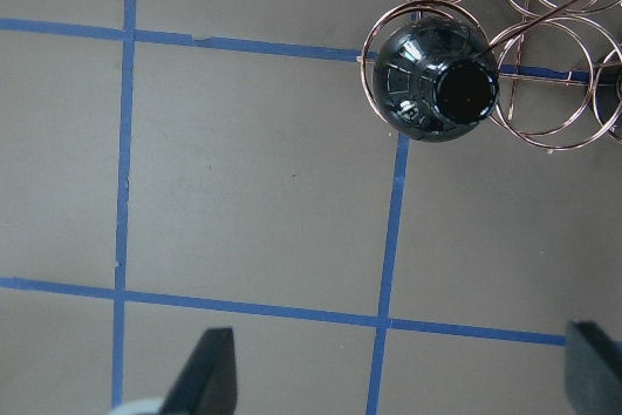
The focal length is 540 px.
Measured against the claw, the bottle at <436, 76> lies right.
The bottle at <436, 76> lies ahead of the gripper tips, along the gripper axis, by 6 cm.
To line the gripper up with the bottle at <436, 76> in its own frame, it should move 2 cm to the right and 8 cm up.
